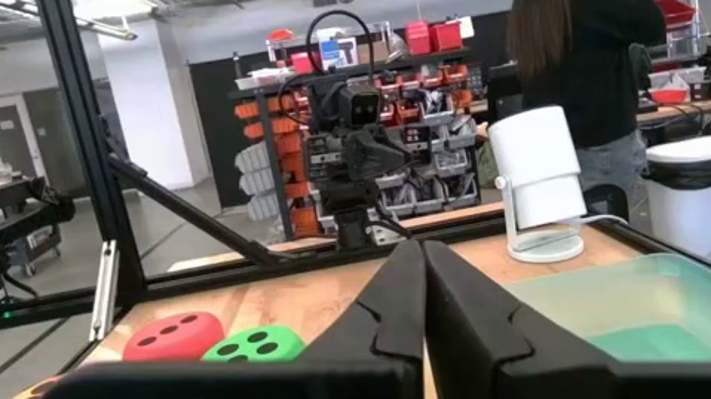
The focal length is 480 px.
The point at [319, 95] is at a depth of twenty-six inches.
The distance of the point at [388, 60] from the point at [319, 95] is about sixty inches.
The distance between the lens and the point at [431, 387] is seventeen inches.
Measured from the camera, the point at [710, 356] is fifteen inches away.
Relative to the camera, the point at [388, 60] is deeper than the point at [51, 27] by fifty-seven inches.
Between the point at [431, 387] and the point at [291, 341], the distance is five inches.
